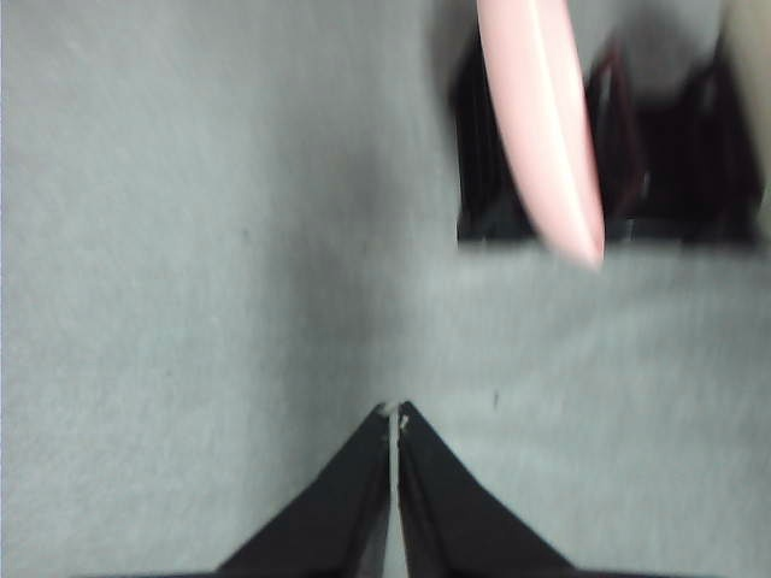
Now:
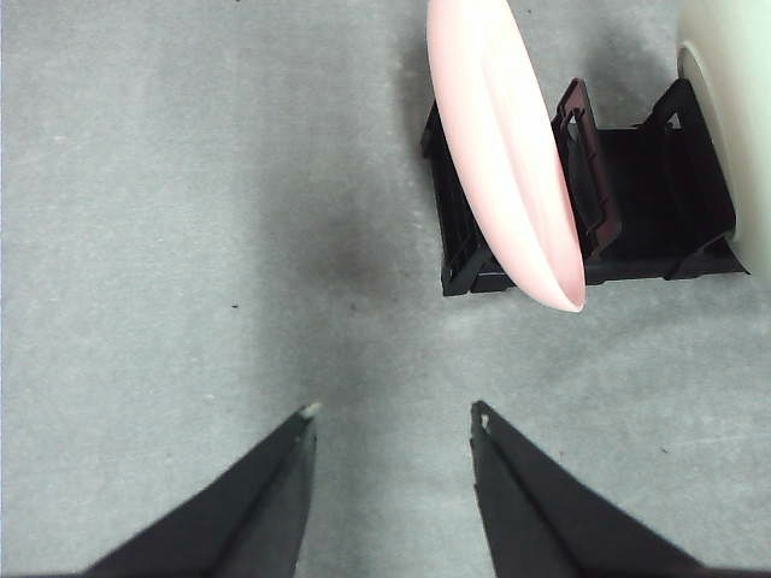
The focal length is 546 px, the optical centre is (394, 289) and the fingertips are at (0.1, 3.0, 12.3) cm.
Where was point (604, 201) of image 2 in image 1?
[631, 156]
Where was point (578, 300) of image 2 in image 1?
[600, 250]
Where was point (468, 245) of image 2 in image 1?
[490, 189]
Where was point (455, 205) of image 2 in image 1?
[480, 151]
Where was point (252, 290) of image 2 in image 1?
[263, 218]
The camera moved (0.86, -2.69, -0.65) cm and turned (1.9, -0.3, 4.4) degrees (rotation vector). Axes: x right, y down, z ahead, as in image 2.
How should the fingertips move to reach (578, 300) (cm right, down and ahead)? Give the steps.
Match in image 1: (600, 250)
Lens distortion: small
With the camera's turn undone = (600, 250) rotated by (-1.9, 0.3, -4.4) degrees = (600, 252)
Shift in y = 252 − 300 = -48 px
Pixels from centre = 252 − 289 = -37 px
Depth = (focal length × move down − pixels from centre × move ahead) ÷ shift = (546 × (-2.69) − (-37) × (-0.65)) ÷ (-48) = (-1468.74 − 24.05) ÷ (-48) = -1492.79 ÷ (-48) = 31.1 cm
Right of the camera = (x − centre x) × depth ÷ focal length = (578 − 394) × 31.1 ÷ 546 = 10.5 cm
Down from the camera = (y − centre y) × depth ÷ focal length = (300 − 289) × 31.1 ÷ 546 = 0.6 cm
From the fingertips = (right, down, depth) − fingertips = (10.5, 0.6, 31.1) − (0.1, 3.0, 12.3) = (10.4, -2.4, 18.8) cm
Between the fingers? no
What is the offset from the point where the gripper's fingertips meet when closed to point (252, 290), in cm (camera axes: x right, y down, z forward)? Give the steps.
Match in image 1: (263, 218)
Lens distortion: small
With the camera's turn undone = (263, 218) rotated by (-1.9, 0.3, -4.4) degrees = (262, 246)
Shift in y = 246 − 290 = -44 px
Pixels from centre = 246 − 289 = -43 px
Depth = (focal length × move down − pixels from centre × move ahead) ÷ shift = (546 × (-2.69) − (-43) × (-0.65)) ÷ (-44) = (-1468.74 − 27.95) ÷ (-44) = -1496.69 ÷ (-44) = 34.0 cm
Right of the camera = (x − centre x) × depth ÷ focal length = (252 − 394) × 34.0 ÷ 546 = -8.8 cm
Down from the camera = (y − centre y) × depth ÷ focal length = (290 − 289) × 34.0 ÷ 546 = 0.1 cm
From the fingertips = (right, down, depth) − fingertips = (-8.8, 0.1, 34.0) − (0.1, 3.0, 12.3) = (-8.9, -2.9, 21.7) cm
Between the fingers? no
